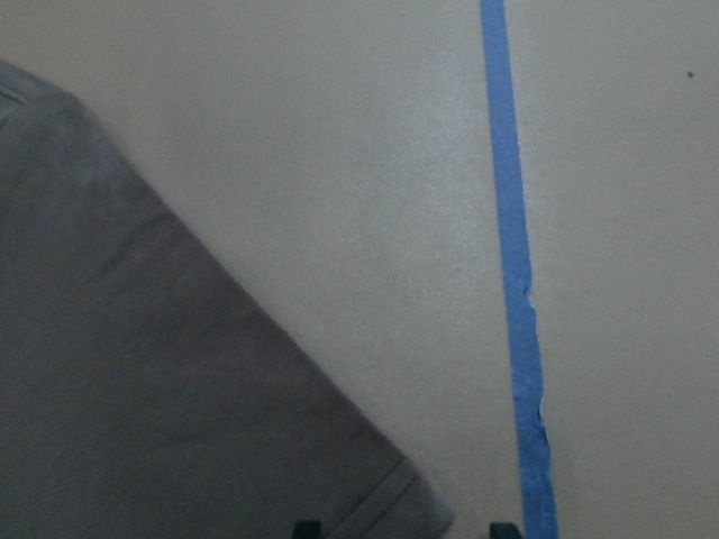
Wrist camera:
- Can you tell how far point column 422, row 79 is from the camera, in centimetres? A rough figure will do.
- Around 21 cm.
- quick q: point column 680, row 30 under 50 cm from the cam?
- Yes
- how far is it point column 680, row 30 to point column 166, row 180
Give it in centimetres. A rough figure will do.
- 22 cm or so.
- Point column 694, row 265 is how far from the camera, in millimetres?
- Roughly 181 mm from the viewpoint.
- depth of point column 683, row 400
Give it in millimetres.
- Maybe 166 mm.
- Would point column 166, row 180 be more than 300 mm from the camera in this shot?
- No
